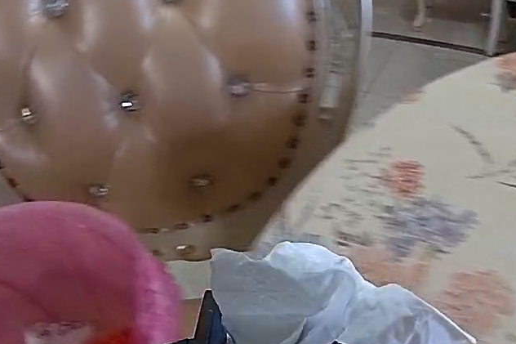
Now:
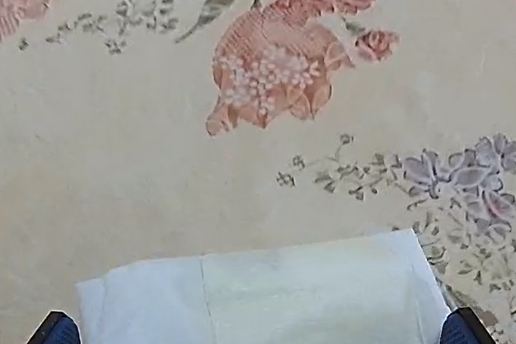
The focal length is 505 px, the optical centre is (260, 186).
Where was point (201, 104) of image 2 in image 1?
out of view
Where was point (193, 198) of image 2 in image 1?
out of view
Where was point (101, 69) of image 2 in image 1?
out of view
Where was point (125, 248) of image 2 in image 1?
out of view
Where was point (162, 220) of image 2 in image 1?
out of view
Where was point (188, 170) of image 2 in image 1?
out of view
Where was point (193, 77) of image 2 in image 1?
out of view
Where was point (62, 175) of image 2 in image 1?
out of view
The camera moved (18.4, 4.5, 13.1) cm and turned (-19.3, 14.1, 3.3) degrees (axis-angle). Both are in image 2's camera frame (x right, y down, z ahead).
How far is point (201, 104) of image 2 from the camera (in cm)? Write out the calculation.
Same point in image 1: out of view, so can't triangulate
Estimated depth ≈ 17.7 cm
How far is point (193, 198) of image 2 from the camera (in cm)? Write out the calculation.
Same point in image 1: out of view, so can't triangulate
Estimated depth ≈ 15.6 cm
